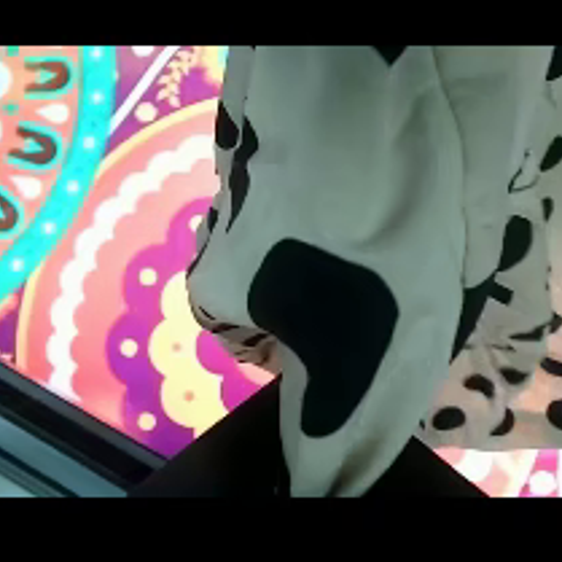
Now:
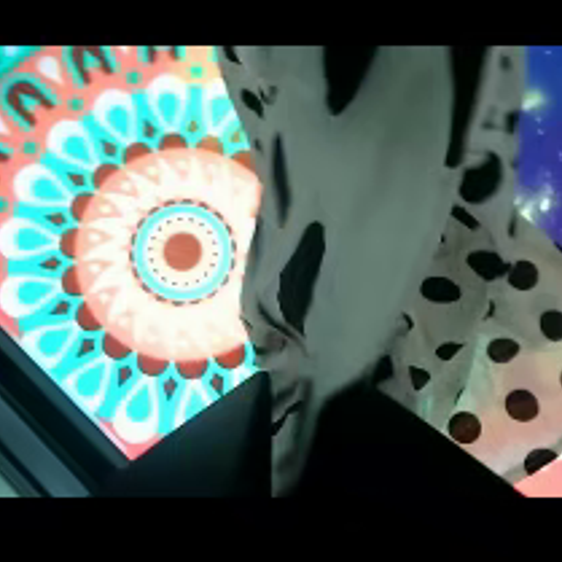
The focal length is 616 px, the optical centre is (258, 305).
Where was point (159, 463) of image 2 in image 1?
on the gripper
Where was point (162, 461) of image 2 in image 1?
on the gripper
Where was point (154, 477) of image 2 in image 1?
on the gripper
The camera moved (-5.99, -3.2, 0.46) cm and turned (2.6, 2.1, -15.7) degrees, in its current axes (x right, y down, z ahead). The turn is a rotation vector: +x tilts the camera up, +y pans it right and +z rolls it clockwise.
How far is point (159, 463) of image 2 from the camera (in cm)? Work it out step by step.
Match in image 1: it moves with the camera, so can't triangulate
Depth: about 11.4 cm
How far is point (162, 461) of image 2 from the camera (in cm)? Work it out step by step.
Match in image 1: it moves with the camera, so can't triangulate
Depth: about 11.5 cm
